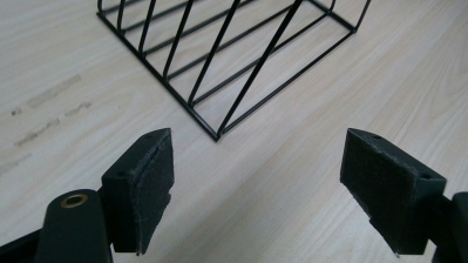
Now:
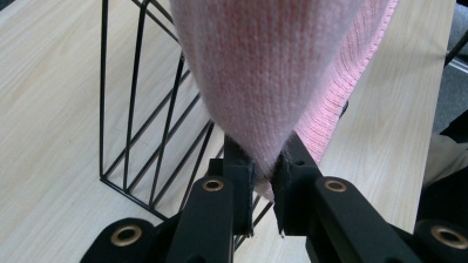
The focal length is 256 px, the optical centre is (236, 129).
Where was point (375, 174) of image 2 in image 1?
[446, 118]
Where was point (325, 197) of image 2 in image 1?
on the gripper
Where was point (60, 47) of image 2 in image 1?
out of view
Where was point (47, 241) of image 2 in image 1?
[8, 51]
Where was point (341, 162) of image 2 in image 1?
[400, 91]
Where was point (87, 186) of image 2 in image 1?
[80, 18]
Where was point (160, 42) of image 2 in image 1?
out of view
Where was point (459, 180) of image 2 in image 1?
out of view
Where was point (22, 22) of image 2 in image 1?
out of view
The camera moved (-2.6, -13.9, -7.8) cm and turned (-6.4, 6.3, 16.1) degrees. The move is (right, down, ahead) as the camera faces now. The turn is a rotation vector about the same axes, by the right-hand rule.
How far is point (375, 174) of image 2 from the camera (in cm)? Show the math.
Same point in image 1: (446, 118)
Lens distortion: small
Without the rotation = (446, 118) rotated by (6.4, -6.3, -16.1) degrees = (393, 40)
Shift in y = 40 - 174 = -134 px
Pixels from centre = 40 - 129 = -89 px
Depth = (focal length * move down - pixels from centre * move ahead) / shift = (256 * (-13.9) - (-89) * (-7.8)) / (-134) = (-3558.4 - 694.2) / (-134) = -4252.6 / (-134) = 31.7 cm
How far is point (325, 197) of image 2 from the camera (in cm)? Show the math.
Same point in image 1: it moves with the camera, so can't triangulate
Depth: about 6.7 cm
